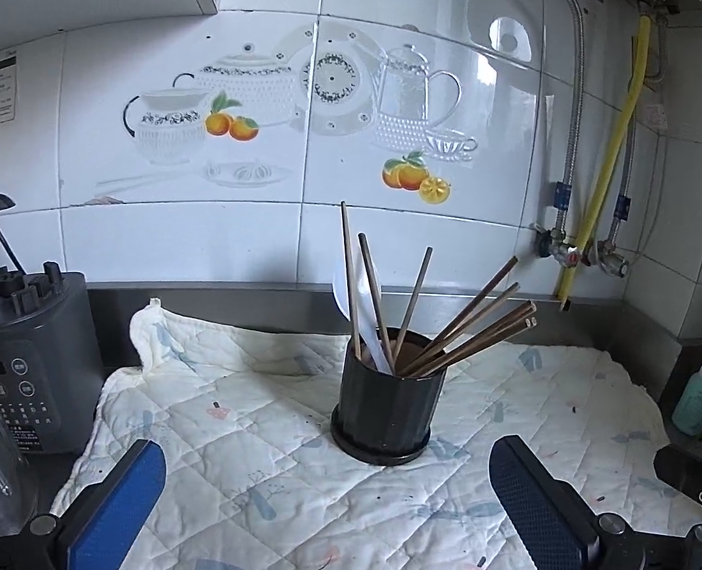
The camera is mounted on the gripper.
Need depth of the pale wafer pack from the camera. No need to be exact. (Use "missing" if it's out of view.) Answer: missing
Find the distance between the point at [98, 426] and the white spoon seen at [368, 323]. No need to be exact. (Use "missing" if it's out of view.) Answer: approx 330 millimetres
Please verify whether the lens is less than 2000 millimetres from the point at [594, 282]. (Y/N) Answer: Y
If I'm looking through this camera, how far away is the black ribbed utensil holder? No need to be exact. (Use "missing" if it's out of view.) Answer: Its depth is about 359 millimetres.
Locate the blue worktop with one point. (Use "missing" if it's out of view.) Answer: missing
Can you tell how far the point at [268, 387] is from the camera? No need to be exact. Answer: Roughly 482 millimetres.
